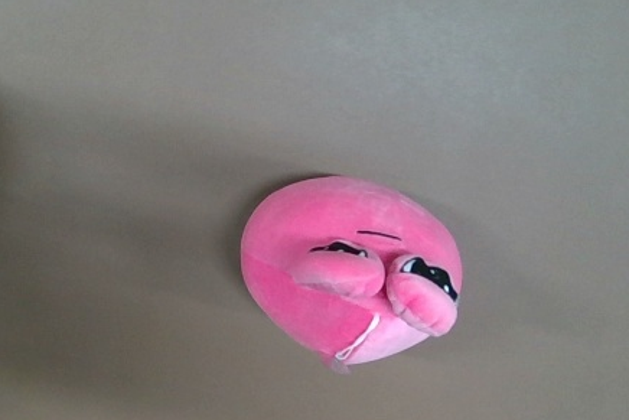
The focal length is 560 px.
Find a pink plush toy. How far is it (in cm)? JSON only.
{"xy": [349, 264], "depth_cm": 36.1}
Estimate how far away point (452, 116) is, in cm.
49.7
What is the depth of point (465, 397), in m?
0.583
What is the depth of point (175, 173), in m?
0.543
